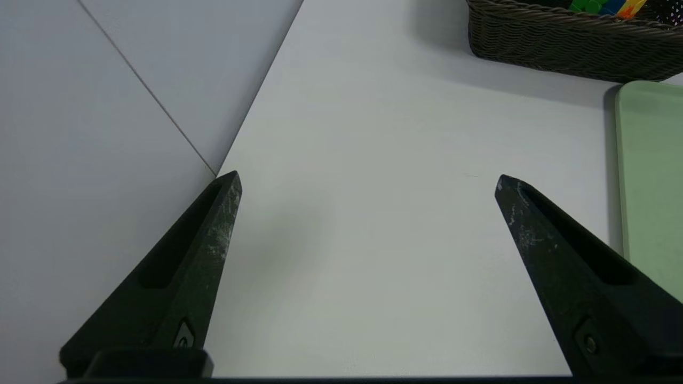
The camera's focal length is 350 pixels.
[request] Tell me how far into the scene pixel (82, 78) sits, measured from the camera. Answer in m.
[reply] Looks like 0.222 m.
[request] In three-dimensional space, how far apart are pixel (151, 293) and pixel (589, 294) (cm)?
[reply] It's about 9.6 cm.
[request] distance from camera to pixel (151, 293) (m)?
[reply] The depth is 0.072 m.
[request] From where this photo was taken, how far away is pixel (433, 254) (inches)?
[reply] 13.3 in from the camera.
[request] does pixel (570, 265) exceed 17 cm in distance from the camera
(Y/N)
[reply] N
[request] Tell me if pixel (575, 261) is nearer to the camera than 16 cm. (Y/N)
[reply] Y
